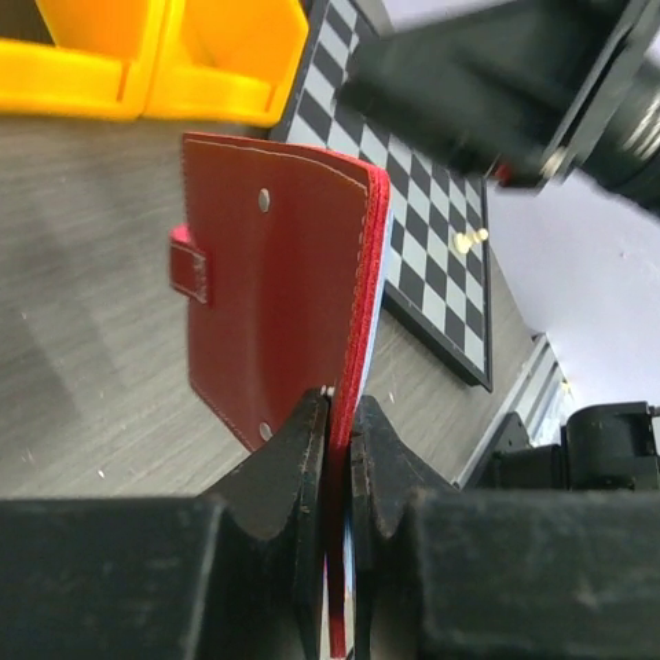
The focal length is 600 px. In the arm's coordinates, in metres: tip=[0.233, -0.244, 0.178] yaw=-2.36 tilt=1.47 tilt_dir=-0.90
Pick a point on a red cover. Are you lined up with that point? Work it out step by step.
Red cover: pixel (275, 253)
Spot straight below the gripper: (38, 516)
Error right in the image ≈ -0.023 m, after correcting for the viewing angle (in raw pixels, the point is right of the landing spot)
Error up in the image ≈ 0.033 m
Image right, in the arm's axes = (cos(yaw), sin(yaw)) = (cos(-2.36), sin(-2.36)) = (-0.710, -0.704)
Image up, in the arm's axes = (-sin(yaw), cos(yaw)) = (0.704, -0.710)
Move = error right × image right + error up × image up = -0.023 × (-0.710, -0.704) + 0.033 × (0.704, -0.710) = (0.040, -0.007) m
Target = tip + move = (0.233, -0.244) + (0.040, -0.007) = (0.273, -0.251) m
Distance to move = √(0.040² + (-0.007)²) = 0.041 m
Lined up (within 0.02 m)? 0.041 ≥ 0.02, so no
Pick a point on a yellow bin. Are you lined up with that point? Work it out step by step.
Yellow bin: pixel (154, 58)
Spot straight below the gripper: (38, 516)
Error right in the image ≈ -0.028 m, after correcting for the viewing angle (in raw pixels, the point is right of the landing spot)
Error up in the image ≈ 0.211 m
Image right, in the arm's axes = (cos(yaw), sin(yaw)) = (cos(-2.36), sin(-2.36)) = (-0.710, -0.704)
Image up, in the arm's axes = (-sin(yaw), cos(yaw)) = (0.704, -0.710)
Move = error right × image right + error up × image up = -0.028 × (-0.710, -0.704) + 0.211 × (0.704, -0.710) = (0.168, -0.130) m
Target = tip + move = (0.233, -0.244) + (0.168, -0.130) = (0.401, -0.374) m
Distance to move = √(0.168² + (-0.130)²) = 0.212 m
Lined up (within 0.02 m)? 0.212 ≥ 0.02, so no
